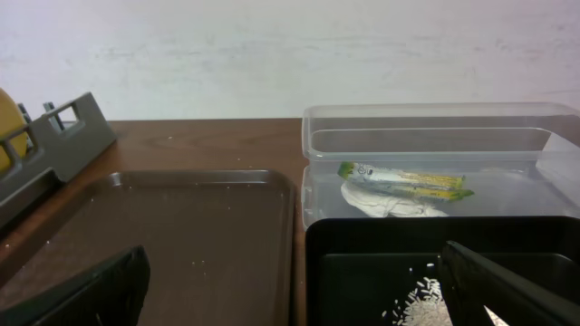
How far does the black tray at (363, 250) sit to either side of the jaws in cm? -> Right: 7.8 centimetres
How far must the end effector move forward until its tips are level with the black tray at (363, 250) in cm? -> 16.8 centimetres
